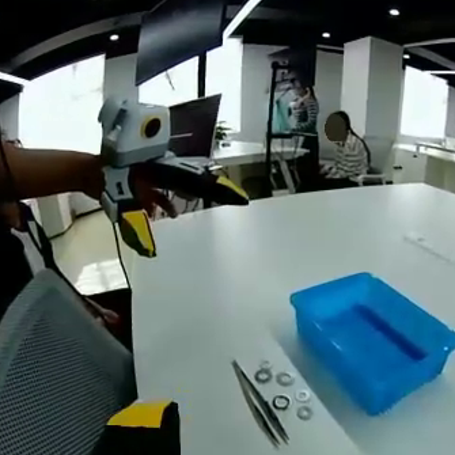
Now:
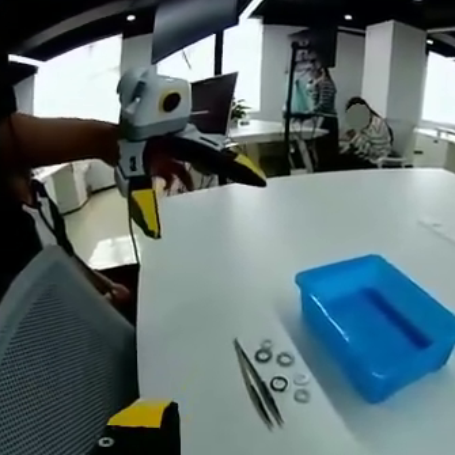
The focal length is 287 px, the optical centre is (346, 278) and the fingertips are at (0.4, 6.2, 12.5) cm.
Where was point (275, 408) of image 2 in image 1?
[279, 426]
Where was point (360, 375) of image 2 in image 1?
[359, 389]
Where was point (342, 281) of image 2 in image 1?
[336, 300]
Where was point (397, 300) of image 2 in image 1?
[390, 316]
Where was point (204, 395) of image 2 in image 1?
[207, 416]
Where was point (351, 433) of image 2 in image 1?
[352, 445]
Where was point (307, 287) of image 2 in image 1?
[302, 307]
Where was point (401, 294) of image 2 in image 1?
[393, 309]
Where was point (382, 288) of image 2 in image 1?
[374, 304]
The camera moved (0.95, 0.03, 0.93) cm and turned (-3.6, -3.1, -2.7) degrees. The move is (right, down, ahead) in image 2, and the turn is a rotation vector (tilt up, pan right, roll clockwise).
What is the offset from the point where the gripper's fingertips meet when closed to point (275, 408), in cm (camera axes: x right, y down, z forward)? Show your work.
Same point in image 1: (279, 426)
Lens distortion: too large to triangulate
Estimated depth ≈ 23.9 cm
Right of the camera ≈ -6.5 cm
Down from the camera ≈ 12.0 cm
From the fingertips = (right, down, depth) - fingertips = (-6.5, 12.0, 23.9) - (0.4, 6.2, 12.5) = (-6.9, 5.8, 11.4) cm
Between the fingers? no
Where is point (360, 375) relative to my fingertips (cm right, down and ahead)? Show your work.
Same point in image 1: (359, 389)
Lens distortion: small
With the camera's turn undone = (359, 389) rotated by (3.6, 3.1, 2.7) degrees = (369, 370)
Shift in x = 369 - 360 = 9 px, too small to triangulate
Estimated depth ≈ 24.7 cm
Right of the camera ≈ 1.3 cm
Down from the camera ≈ 8.7 cm
From the fingertips = (right, down, depth) - fingertips = (1.3, 8.7, 24.7) - (0.4, 6.2, 12.5) = (0.9, 2.5, 12.2) cm
Between the fingers? no
